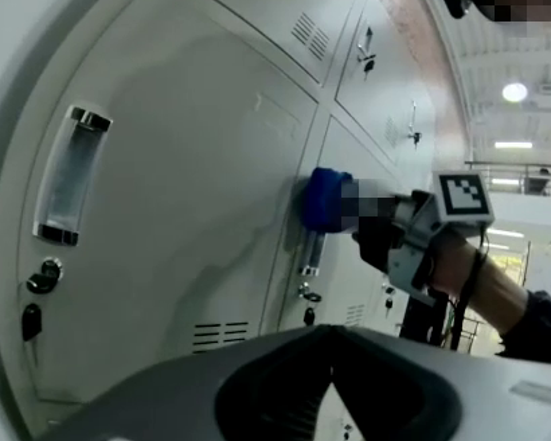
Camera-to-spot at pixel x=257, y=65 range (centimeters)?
22.4 centimetres

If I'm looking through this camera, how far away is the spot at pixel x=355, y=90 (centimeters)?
32.8 centimetres

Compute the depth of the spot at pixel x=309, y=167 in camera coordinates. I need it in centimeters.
28.4 centimetres

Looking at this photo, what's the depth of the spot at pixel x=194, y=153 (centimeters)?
20.1 centimetres

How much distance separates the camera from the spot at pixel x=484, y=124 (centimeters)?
282.7 centimetres

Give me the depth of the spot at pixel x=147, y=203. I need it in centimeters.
18.2 centimetres

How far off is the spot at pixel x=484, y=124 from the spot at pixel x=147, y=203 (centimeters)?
583.1 centimetres

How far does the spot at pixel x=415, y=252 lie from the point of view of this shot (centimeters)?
18.4 centimetres

